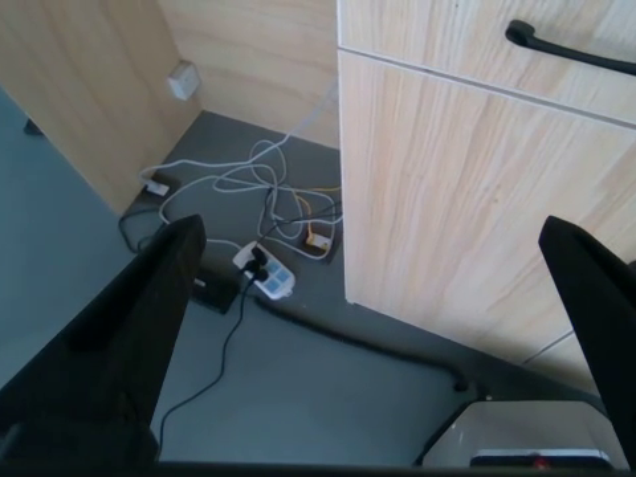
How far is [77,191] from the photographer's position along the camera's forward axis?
4.237ft

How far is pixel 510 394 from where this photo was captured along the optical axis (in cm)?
97.7

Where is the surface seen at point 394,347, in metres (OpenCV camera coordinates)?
(0.183, 0.260, 1.041)

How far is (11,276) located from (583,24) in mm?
1326

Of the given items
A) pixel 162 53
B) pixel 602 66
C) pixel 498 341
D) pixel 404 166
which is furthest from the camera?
pixel 162 53

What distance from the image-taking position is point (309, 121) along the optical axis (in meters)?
1.242

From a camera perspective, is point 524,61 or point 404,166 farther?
point 404,166

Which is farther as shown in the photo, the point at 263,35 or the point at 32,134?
the point at 32,134

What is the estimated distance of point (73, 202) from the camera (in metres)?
1.274

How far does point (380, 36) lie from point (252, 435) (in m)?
0.860

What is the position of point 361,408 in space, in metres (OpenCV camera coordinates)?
(0.099, 0.384, 0.987)

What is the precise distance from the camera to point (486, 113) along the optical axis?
1.468 ft

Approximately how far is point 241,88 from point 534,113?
973 millimetres

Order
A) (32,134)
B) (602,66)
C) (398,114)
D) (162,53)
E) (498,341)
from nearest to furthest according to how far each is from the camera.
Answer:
(602,66) < (398,114) < (498,341) < (162,53) < (32,134)

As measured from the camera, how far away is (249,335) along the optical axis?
1.077 m

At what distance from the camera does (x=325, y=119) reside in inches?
47.67

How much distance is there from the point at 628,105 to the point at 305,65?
2.721 ft

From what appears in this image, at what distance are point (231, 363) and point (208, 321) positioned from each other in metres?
0.122

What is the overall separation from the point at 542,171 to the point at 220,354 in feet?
2.730

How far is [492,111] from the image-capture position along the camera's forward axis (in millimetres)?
443

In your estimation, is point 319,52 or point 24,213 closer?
point 319,52

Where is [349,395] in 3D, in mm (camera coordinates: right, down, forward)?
(73, 358, 1002)

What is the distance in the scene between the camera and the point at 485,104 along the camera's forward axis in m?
0.439
